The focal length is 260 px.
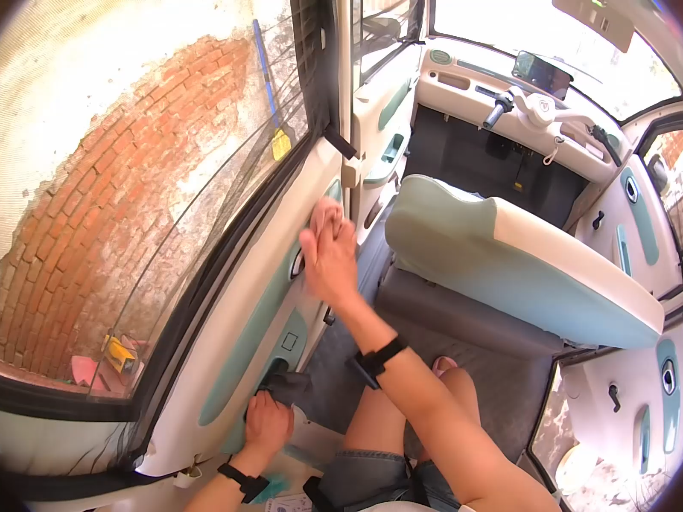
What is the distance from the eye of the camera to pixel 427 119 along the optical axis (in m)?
1.10

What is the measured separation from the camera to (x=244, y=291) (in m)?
0.31

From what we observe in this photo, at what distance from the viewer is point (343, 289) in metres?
0.39

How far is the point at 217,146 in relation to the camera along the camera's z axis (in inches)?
49.87

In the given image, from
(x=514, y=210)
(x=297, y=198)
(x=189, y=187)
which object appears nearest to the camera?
(x=514, y=210)

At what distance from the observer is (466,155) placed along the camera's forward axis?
1.22 m

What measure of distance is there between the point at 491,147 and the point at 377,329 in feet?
4.45

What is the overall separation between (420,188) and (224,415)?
0.48 m

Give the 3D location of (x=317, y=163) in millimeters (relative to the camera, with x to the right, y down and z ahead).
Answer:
(-37, -144, 390)

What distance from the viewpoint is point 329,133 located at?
0.39 meters

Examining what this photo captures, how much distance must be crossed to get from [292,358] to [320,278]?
7.44 inches

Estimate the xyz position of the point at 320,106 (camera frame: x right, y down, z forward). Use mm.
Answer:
(-30, -218, 340)

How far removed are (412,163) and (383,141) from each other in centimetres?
54.2

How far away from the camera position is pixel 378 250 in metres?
1.12

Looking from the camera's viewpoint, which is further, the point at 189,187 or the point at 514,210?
the point at 189,187

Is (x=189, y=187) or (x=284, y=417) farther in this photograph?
(x=189, y=187)

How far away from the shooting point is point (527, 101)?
2.119ft

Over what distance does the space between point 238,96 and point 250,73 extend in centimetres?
15.5

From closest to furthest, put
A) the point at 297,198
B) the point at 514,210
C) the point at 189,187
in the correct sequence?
the point at 514,210 < the point at 297,198 < the point at 189,187

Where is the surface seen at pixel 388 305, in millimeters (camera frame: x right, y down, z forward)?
(158, 166, 865)

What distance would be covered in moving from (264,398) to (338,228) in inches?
13.04

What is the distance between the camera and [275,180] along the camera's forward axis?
34.8cm
